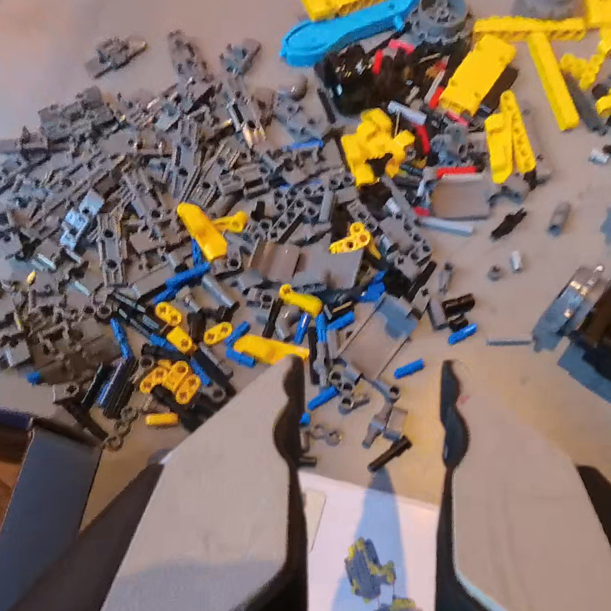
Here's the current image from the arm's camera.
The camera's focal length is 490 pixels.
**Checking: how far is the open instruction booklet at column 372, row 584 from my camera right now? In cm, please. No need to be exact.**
Somewhere near 20 centimetres.

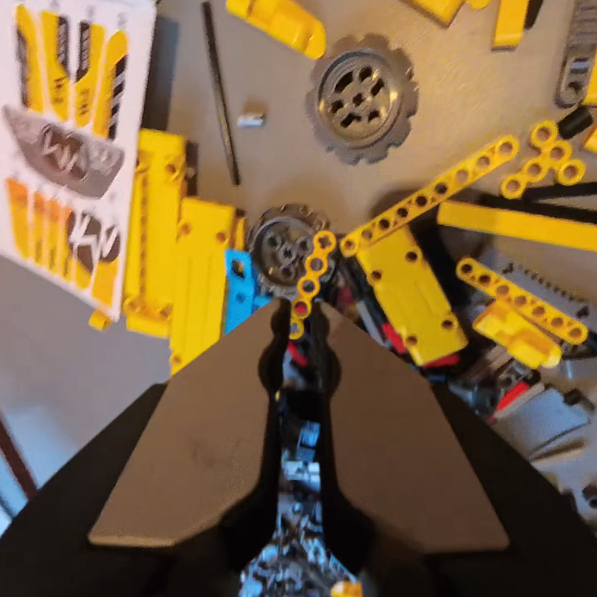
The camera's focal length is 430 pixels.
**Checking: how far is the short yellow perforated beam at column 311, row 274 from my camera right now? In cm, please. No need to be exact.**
Somewhere near 18 centimetres.

